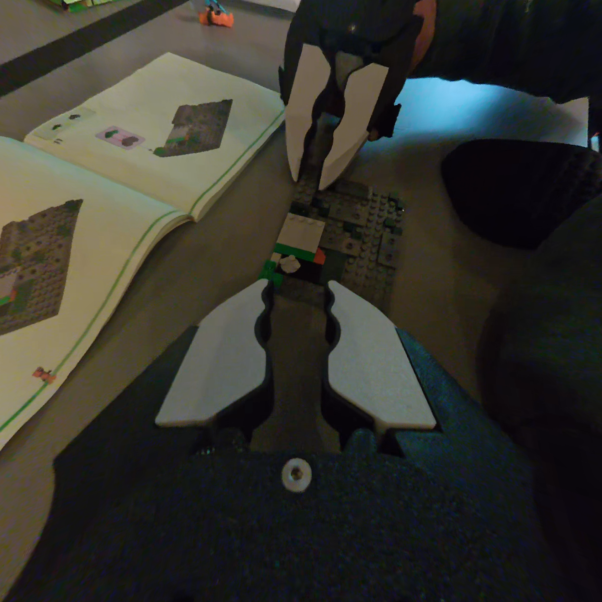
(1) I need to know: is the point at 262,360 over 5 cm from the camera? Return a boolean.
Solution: true
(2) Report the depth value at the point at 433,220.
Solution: Its depth is about 23.0 cm.
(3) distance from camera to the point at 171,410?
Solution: Approximately 6.4 cm.
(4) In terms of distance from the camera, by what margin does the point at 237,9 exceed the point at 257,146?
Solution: Around 12.4 cm deeper.
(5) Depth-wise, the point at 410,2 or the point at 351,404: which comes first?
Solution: That's the point at 351,404.
